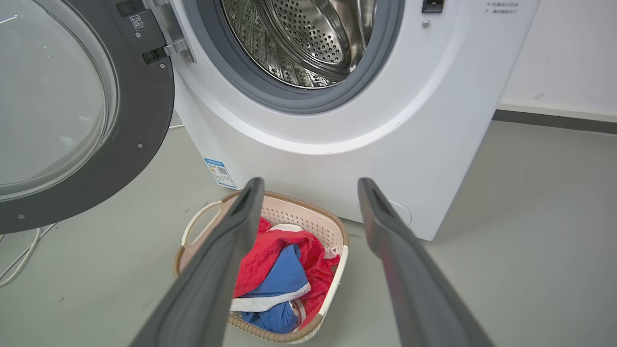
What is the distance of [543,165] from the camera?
2.214 feet

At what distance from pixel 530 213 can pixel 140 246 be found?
1032 mm

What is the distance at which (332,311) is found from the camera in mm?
484

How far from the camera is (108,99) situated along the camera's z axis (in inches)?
14.61

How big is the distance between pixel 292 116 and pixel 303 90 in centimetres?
5.2

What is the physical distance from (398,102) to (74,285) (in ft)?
2.86

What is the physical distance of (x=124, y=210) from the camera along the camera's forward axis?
768 millimetres

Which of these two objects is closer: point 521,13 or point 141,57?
point 521,13

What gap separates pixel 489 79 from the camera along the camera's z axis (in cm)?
26.9

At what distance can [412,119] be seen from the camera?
34.1 cm

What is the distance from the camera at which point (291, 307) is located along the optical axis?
1.417 feet

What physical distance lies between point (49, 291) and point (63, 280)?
0.04 m

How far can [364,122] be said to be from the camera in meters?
0.40

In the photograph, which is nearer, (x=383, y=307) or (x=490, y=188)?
(x=383, y=307)

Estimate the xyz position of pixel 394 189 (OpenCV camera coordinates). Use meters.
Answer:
(0.169, 0.035, 0.454)

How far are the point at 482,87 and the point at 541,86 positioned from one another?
71.5cm

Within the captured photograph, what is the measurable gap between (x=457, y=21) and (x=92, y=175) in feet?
1.90

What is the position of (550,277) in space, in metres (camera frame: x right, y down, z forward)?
(0.510, 0.222, 0.469)

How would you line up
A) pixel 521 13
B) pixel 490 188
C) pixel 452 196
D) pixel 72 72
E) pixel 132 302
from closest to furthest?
pixel 521 13, pixel 72 72, pixel 452 196, pixel 132 302, pixel 490 188

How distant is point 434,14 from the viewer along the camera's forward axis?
0.26 meters

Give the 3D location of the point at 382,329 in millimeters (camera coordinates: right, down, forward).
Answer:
(147, 304, 450)

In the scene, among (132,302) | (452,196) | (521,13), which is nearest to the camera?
(521,13)
